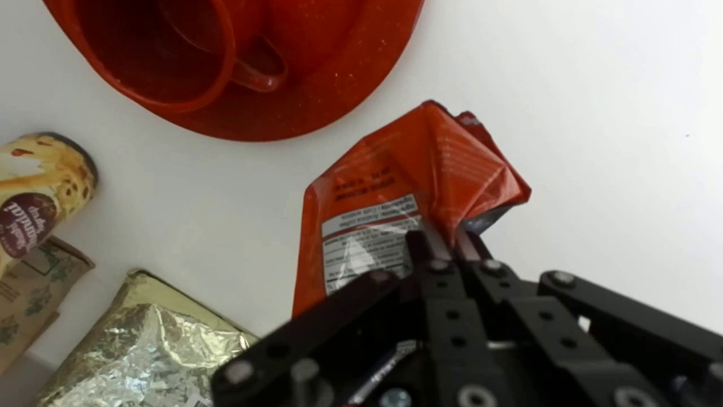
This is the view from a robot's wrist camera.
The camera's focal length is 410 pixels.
- proximity winner the glossy red-orange plastic pouch at <390, 183> vs point <139, 299>: the glossy red-orange plastic pouch at <390, 183>
- shallower of point <658, 217> and point <496, 263>: point <496, 263>
- Euclidean the glossy red-orange plastic pouch at <390, 183>–point <384, 119>: 5.9 inches
- point <496, 263> ↔ point <386, 360> distance: 1.8 inches
- point <561, 263> distance to camera: 14.5 inches
- straight-line distance point <658, 217> to point <85, 100>: 18.7 inches
